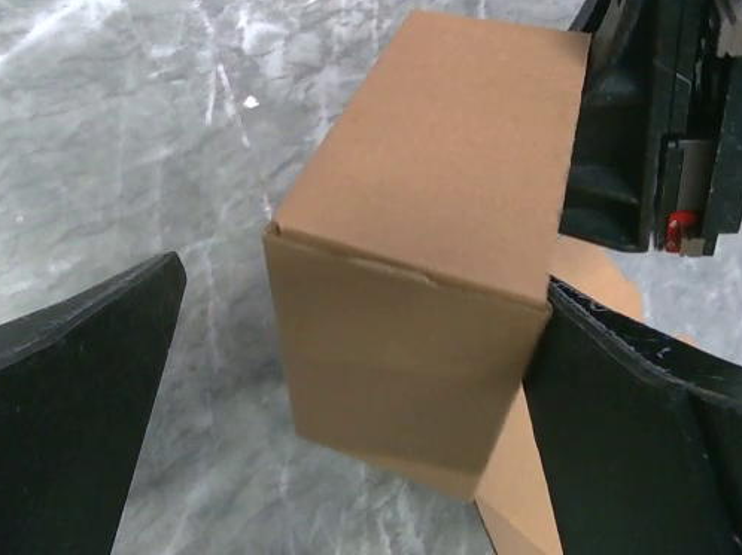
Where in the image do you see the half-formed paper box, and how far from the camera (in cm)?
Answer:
[413, 213], 12.3cm
